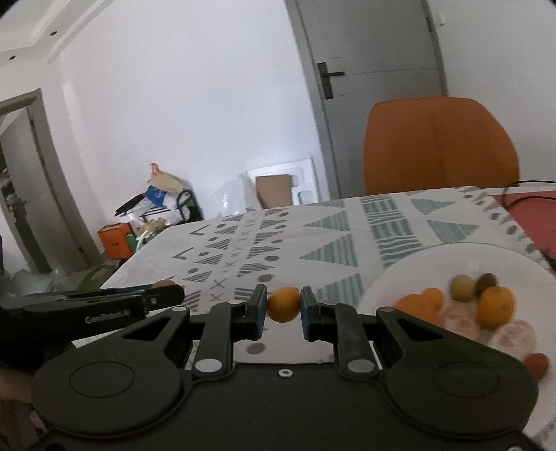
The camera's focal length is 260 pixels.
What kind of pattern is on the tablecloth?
It has a pale background with grey-green triangles, stripes and spots.
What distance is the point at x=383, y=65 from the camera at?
1.236 metres
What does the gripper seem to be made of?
Black plastic or metal
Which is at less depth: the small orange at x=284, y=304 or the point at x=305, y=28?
the small orange at x=284, y=304
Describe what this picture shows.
A black gripper holds a small orange fruit above a table with a patterned cloth and a white plate of fruit, with a brown chair and a grey door behind.
